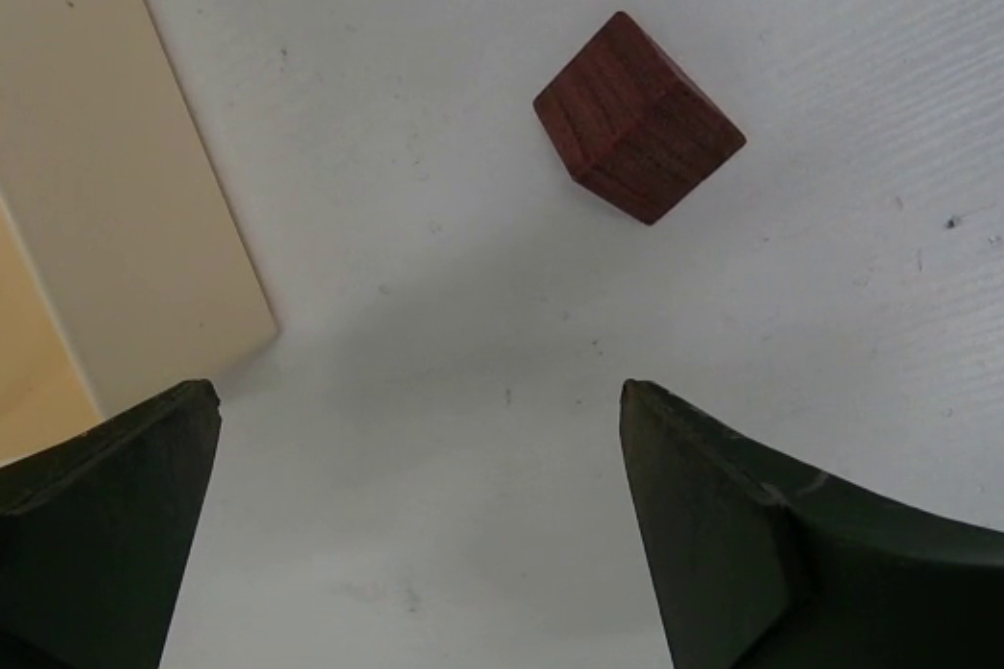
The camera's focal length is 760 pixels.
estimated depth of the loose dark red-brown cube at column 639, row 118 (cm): 15.5
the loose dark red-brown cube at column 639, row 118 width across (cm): 4.0
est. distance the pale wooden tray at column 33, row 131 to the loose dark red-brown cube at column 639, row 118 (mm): 131
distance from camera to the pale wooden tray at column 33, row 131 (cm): 16.5
